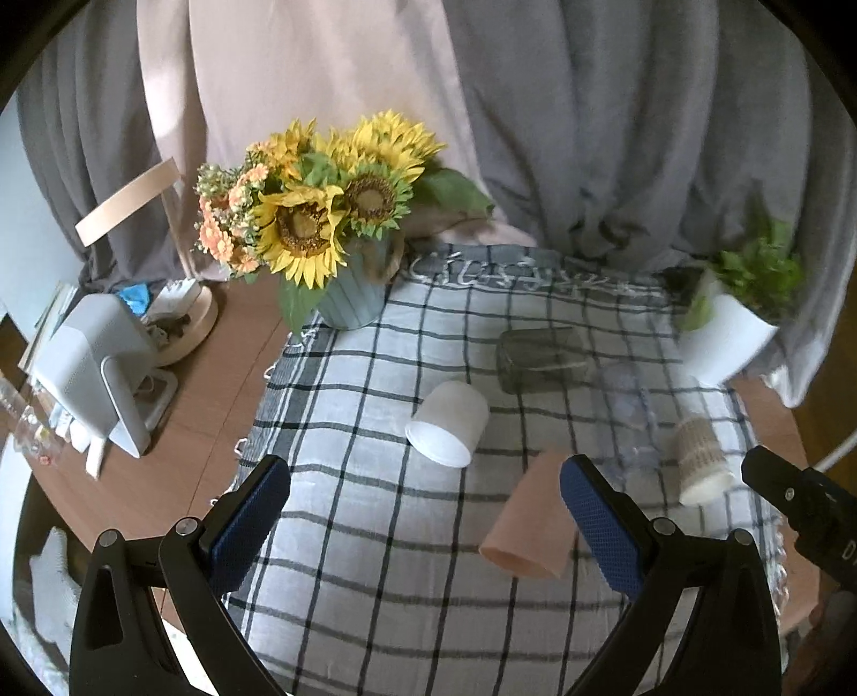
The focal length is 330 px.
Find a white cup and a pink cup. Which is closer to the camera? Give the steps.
White cup: pixel (450, 423), depth ≈ 28.4 cm
Pink cup: pixel (528, 528), depth ≈ 22.1 cm
Comparison: 22.1 < 28.4
Closer to the camera: pink cup
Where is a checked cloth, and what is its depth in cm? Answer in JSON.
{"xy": [375, 562], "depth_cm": 26.1}
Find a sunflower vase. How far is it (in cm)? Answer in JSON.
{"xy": [348, 300], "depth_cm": 39.8}
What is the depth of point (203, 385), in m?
0.400
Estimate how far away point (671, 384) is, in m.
0.372
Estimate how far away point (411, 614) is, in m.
0.229
